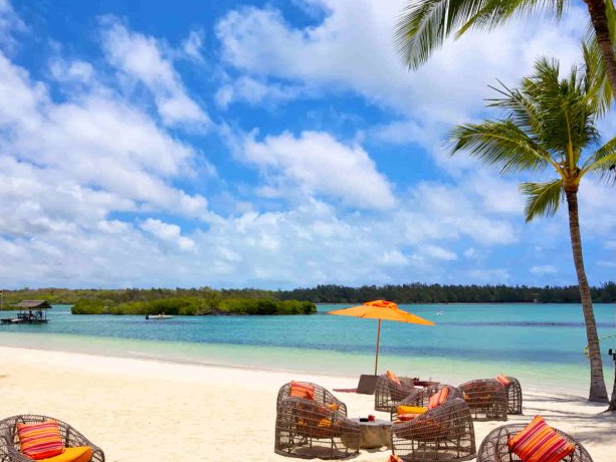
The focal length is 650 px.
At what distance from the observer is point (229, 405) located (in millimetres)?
10544

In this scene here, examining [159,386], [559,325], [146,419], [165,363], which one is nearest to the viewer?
[146,419]

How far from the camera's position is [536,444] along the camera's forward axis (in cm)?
495

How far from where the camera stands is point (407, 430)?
21.6 feet

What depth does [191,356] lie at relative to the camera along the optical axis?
26.5 metres

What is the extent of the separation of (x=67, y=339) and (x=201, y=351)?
12650 millimetres

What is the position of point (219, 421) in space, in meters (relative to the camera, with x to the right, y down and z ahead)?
(-1.23, 2.64, 8.95)

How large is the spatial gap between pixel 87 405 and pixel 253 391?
135 inches

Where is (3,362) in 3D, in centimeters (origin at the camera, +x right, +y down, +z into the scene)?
(-912, 393, 1913)

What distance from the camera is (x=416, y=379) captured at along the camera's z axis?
11226 mm

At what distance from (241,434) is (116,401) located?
372 centimetres

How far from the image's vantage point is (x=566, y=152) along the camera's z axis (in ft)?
38.6

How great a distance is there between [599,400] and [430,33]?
6973 mm

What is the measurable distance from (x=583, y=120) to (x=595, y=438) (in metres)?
5.94

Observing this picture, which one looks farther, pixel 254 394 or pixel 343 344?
pixel 343 344

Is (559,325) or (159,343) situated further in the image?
(559,325)

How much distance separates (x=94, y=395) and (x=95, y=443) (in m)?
4.66

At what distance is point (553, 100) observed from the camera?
37.6 feet

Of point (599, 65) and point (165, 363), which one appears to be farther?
point (165, 363)

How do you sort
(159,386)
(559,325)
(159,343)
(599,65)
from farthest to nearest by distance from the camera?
(559,325) > (159,343) > (159,386) > (599,65)

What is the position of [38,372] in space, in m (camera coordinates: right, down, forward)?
(-6.70, 3.51, 15.91)

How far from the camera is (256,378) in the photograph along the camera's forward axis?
15864 millimetres

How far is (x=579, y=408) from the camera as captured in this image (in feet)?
35.4
